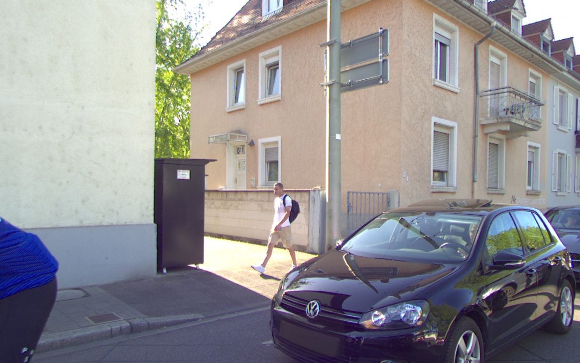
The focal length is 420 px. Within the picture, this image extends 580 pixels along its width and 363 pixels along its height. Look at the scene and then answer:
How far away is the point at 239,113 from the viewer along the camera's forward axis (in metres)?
17.9

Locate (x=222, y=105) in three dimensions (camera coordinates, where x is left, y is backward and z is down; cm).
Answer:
(302, -1882, -324)

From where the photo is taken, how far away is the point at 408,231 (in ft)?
18.0

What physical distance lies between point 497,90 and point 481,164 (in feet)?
8.37

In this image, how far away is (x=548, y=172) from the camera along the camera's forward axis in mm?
21132

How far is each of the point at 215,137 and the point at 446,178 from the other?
897cm

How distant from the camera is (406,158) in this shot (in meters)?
12.6

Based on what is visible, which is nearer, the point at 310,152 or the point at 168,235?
the point at 168,235

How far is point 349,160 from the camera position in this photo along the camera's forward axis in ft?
45.1

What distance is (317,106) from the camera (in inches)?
581

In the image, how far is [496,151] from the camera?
17428 mm

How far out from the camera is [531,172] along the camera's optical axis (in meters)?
20.8

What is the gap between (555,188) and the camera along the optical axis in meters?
21.8

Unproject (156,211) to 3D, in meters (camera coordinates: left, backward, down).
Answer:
(2.39, -7.43, 0.51)

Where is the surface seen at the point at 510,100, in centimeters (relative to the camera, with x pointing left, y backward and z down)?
(-873, -1774, -309)

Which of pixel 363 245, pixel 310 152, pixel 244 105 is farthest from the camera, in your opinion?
pixel 244 105

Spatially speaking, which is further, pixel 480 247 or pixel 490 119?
pixel 490 119

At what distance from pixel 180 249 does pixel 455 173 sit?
10.6m

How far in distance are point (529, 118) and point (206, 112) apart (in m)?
13.2

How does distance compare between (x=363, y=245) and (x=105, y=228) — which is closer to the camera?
(x=363, y=245)

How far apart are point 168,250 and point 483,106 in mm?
13235

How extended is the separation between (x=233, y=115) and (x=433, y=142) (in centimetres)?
841

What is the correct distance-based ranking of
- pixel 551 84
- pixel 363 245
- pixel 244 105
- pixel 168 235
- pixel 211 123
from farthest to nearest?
pixel 551 84, pixel 211 123, pixel 244 105, pixel 168 235, pixel 363 245
